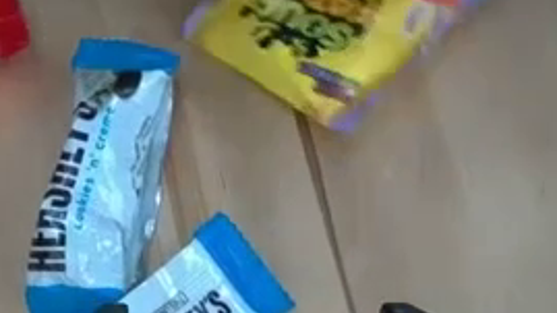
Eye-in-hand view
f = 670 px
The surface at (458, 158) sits 21.3 cm from the camera.
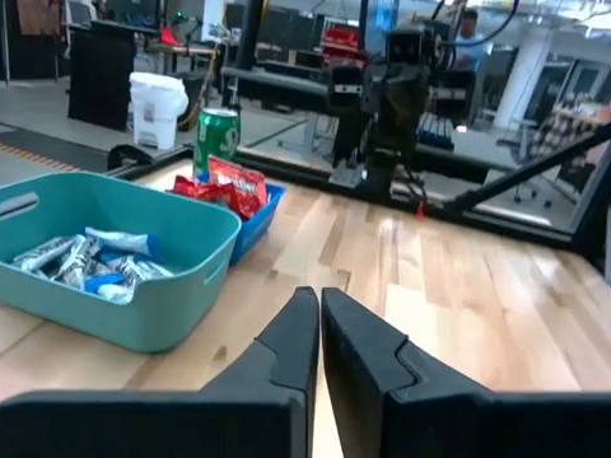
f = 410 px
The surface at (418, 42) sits 53.1 cm from the camera.
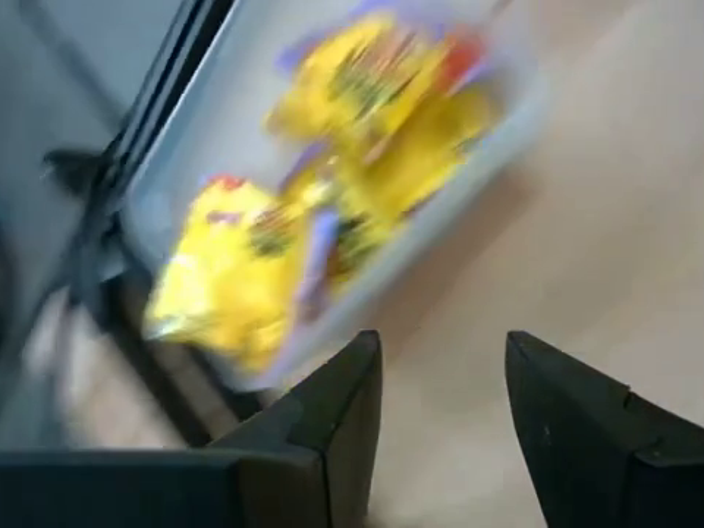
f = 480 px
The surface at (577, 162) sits 19.6 cm from the camera.
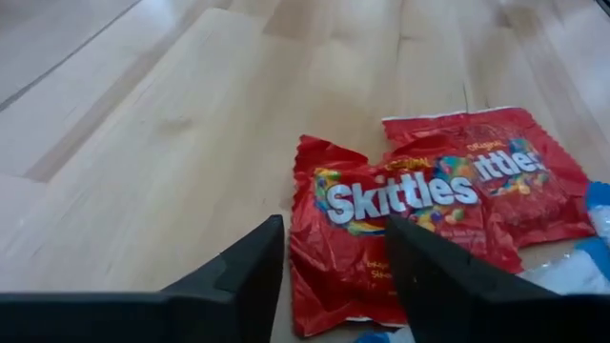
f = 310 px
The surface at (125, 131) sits 13.6 cm from the camera.
